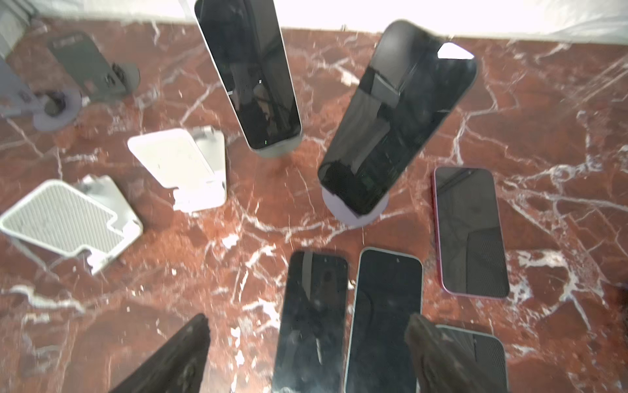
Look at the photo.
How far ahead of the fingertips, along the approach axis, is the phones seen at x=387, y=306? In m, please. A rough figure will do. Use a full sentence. Projected onto the approach axis, the distance from the fingertips to the phones seen at x=387, y=306 comes to 0.11 metres.
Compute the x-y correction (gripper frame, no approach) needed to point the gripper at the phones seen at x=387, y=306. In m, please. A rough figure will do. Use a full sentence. To line the gripper up with the phones seen at x=387, y=306 in its own frame, it should move 0.09 metres right and 0.12 metres down.
